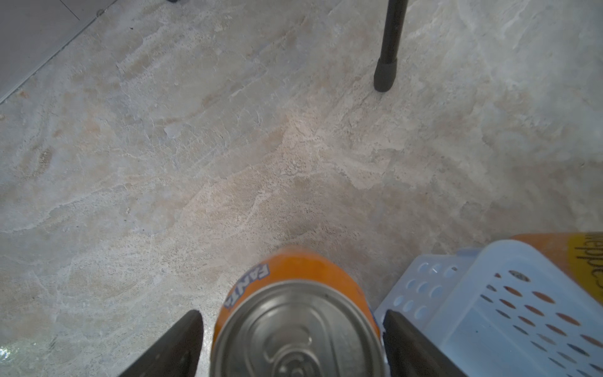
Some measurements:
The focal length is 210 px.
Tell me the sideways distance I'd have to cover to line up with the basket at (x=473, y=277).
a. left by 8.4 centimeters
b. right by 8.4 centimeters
b

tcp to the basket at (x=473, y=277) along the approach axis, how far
1.1 centimeters

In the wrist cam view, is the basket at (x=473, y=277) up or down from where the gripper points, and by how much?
Up by 1.4 centimeters

